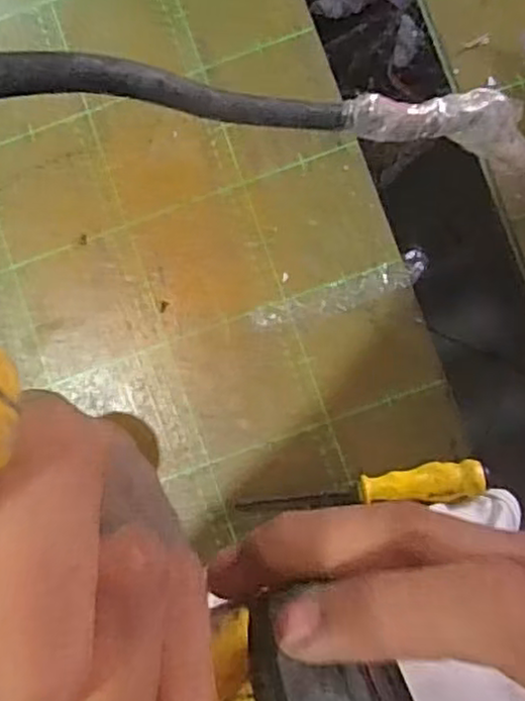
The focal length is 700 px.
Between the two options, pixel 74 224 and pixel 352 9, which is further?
pixel 352 9

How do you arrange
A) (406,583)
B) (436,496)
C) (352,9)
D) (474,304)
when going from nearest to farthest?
(406,583) < (436,496) < (352,9) < (474,304)

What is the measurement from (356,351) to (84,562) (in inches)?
18.73

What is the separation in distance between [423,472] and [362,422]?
0.060 metres

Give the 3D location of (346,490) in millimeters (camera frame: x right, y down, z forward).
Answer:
(66, 109, 563)

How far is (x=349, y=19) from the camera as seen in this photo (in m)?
1.173

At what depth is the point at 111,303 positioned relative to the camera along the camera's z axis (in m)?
0.575

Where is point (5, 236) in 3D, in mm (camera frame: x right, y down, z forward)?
(-215, -95, 578)

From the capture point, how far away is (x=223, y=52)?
57.1 cm

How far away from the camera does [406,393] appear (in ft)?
1.848

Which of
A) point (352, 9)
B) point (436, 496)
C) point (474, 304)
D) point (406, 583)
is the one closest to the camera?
point (406, 583)

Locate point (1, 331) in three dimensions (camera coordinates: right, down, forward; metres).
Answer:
(-0.215, -0.016, 0.576)

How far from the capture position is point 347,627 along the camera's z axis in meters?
0.154

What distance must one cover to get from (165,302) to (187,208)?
80mm

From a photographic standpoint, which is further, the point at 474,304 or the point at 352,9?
the point at 474,304

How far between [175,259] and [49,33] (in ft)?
0.711

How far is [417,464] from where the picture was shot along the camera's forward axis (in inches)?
22.19

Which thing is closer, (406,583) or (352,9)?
(406,583)

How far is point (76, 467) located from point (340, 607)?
8.0 centimetres

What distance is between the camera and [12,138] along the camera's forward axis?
575mm

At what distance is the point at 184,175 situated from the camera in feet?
1.867

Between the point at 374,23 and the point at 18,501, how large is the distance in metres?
1.211

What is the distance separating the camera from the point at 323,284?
1.858 ft
